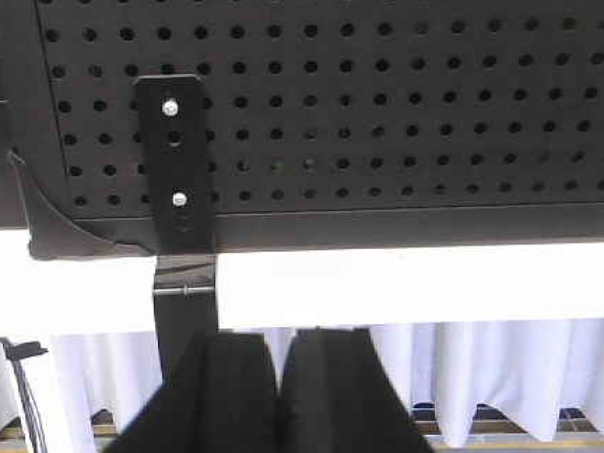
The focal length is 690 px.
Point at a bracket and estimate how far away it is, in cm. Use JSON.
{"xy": [169, 99], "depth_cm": 31.6}
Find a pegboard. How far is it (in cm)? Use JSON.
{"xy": [396, 53], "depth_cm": 31.7}
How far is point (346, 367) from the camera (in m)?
0.10
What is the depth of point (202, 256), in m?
0.36
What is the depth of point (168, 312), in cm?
33.6
